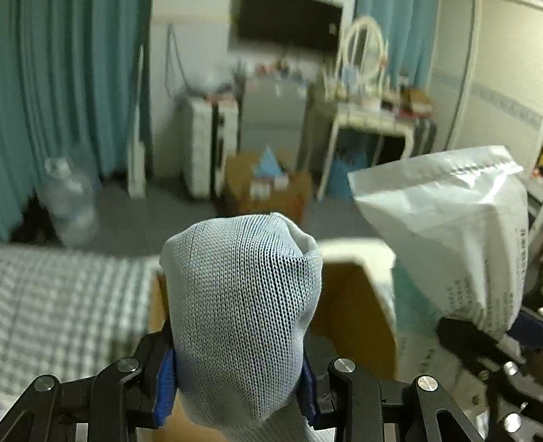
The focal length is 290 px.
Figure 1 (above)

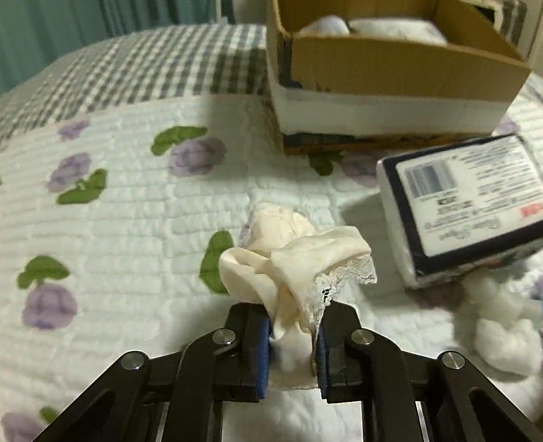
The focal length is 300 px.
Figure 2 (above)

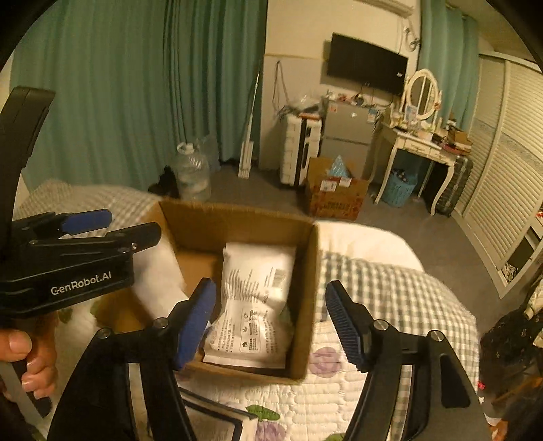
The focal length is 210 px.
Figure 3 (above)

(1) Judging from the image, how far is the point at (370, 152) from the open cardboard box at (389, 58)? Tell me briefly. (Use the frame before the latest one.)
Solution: They're about 96 mm apart.
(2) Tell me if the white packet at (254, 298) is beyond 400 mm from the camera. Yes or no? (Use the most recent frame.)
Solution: No.
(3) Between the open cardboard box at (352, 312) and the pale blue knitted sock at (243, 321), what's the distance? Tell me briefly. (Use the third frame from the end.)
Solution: Somewhere around 261 mm.
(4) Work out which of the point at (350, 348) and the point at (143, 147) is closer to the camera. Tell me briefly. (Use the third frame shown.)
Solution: The point at (350, 348), it seems.
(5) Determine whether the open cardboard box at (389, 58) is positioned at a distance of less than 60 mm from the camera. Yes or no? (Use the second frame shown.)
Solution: No.
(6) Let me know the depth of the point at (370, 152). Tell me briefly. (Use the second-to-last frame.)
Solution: Somewhere near 240 mm.
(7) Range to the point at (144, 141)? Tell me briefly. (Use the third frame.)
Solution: 1394 mm.
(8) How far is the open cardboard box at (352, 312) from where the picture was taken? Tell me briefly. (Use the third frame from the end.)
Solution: Estimated at 309 mm.
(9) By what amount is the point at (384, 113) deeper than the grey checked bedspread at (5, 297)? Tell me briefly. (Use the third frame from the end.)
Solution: by 1543 mm
